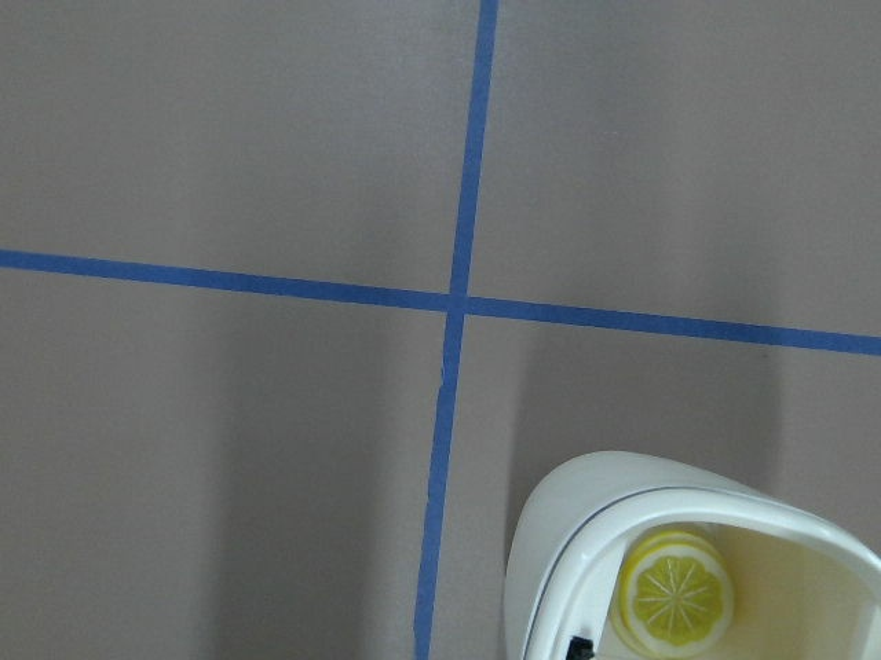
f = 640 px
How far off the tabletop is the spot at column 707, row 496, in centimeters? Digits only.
13.4
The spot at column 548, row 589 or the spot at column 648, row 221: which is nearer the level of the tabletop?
spot at column 648, row 221
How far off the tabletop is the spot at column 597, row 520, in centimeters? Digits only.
12.9
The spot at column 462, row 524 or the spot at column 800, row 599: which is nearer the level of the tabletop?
spot at column 462, row 524
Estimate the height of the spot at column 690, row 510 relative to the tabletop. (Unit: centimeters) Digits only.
13.8
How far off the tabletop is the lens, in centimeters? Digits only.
35.5
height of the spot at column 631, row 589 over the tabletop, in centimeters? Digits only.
1.8
